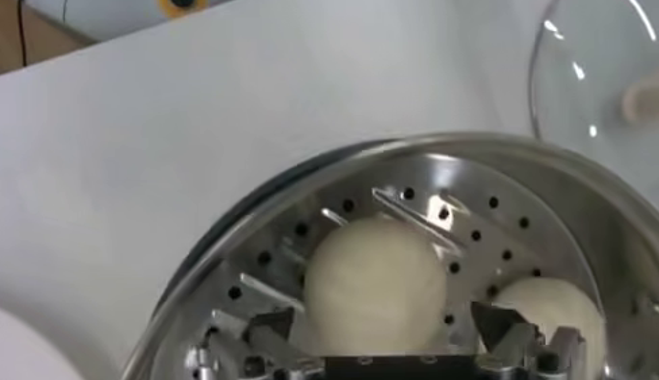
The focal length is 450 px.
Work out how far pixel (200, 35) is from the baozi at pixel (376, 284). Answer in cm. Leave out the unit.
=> 25.5
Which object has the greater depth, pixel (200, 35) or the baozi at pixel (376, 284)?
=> pixel (200, 35)
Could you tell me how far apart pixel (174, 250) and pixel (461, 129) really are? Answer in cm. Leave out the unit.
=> 27.4
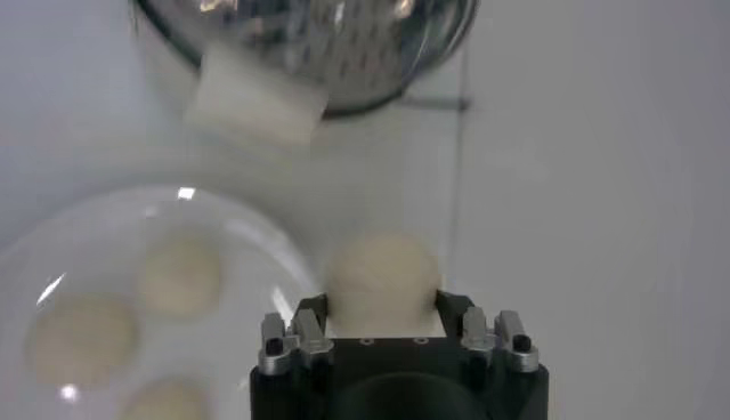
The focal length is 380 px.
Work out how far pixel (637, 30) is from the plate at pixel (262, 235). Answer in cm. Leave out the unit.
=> 70.7
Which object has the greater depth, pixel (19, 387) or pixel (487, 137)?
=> pixel (487, 137)
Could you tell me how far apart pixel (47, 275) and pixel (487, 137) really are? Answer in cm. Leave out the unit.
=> 56.7
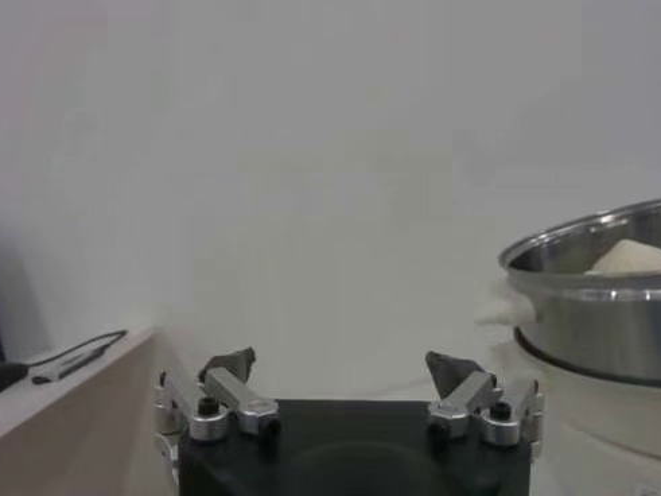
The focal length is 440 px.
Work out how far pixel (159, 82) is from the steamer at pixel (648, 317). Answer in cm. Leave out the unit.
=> 70.3
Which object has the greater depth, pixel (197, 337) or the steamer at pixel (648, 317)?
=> pixel (197, 337)
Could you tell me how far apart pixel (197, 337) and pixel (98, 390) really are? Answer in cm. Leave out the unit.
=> 20.0
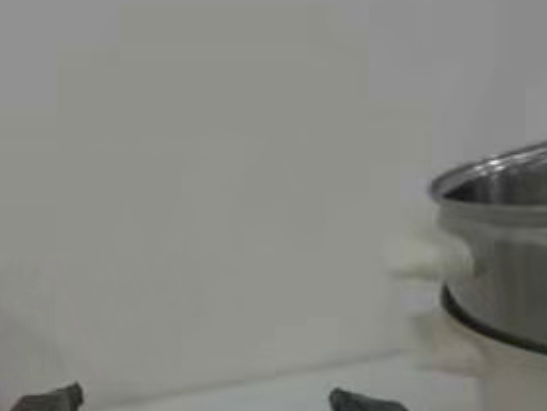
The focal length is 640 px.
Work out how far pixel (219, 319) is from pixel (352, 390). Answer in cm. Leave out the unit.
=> 16.1
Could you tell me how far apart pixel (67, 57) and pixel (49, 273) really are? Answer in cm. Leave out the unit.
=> 23.5
